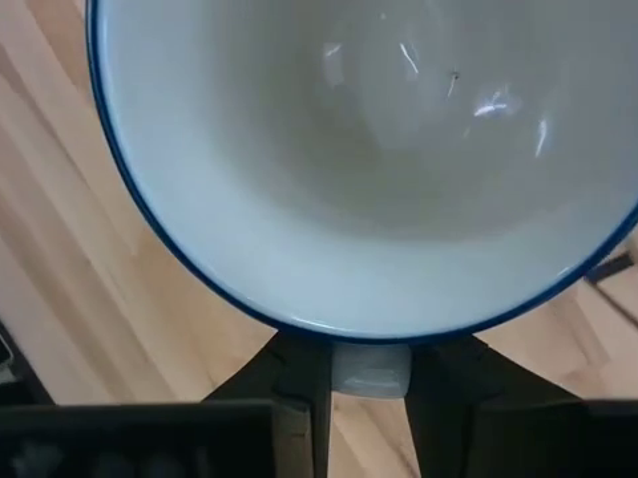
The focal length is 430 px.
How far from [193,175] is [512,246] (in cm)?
6.8

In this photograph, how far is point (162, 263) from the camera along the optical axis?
407mm

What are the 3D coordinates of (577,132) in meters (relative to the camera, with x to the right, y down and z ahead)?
(0.057, -0.024, 0.093)

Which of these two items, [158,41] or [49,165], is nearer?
[158,41]

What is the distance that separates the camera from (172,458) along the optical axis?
0.120ft

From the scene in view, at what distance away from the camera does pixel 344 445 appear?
0.40m

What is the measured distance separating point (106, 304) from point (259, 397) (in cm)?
42.2

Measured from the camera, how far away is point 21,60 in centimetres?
40.3

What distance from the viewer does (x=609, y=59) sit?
0.292ft

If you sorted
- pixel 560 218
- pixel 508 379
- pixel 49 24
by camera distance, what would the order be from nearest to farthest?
1. pixel 508 379
2. pixel 560 218
3. pixel 49 24

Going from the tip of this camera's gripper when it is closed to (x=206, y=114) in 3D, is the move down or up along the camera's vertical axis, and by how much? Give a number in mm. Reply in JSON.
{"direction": "up", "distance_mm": 47}

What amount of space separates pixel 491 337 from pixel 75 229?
0.39 metres

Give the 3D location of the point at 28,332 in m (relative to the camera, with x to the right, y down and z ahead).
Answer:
(-0.306, 0.099, 0.462)

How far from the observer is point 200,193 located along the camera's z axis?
93mm

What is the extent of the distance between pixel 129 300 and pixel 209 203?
0.37 meters

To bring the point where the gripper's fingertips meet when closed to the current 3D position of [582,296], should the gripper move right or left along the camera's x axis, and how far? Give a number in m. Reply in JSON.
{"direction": "right", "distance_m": 0.189}

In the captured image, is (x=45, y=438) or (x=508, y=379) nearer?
(x=45, y=438)

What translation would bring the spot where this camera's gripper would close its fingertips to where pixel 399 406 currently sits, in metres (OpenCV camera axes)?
(0.057, 0.129, 0.269)

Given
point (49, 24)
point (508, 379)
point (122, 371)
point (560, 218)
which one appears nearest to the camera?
point (508, 379)

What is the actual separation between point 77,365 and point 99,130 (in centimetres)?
24.3

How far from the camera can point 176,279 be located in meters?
0.41

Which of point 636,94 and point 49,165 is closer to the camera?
point 636,94

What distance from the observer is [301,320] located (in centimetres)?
7.9

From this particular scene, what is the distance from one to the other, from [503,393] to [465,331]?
16 mm

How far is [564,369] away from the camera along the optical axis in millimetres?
337

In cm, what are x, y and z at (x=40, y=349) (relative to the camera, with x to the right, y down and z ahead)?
(-29.4, 11.7, 46.2)

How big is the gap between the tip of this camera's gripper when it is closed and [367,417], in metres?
0.31
